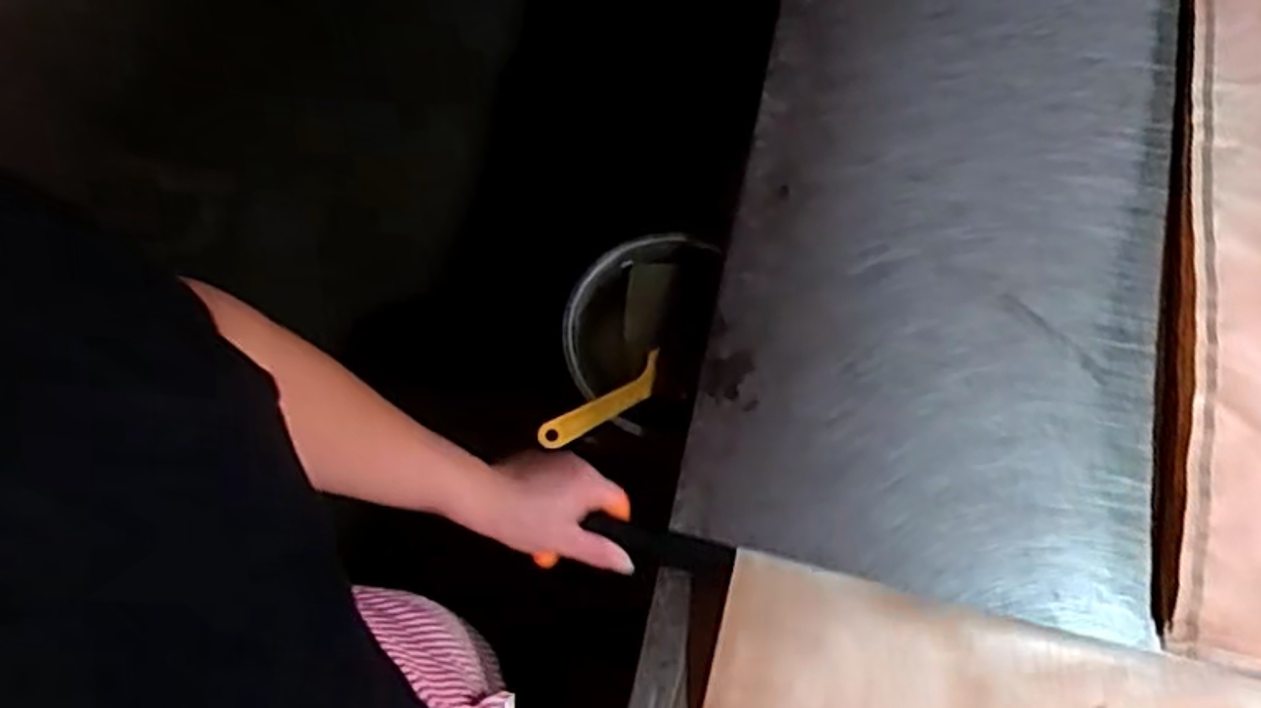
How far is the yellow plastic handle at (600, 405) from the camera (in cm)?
78.7
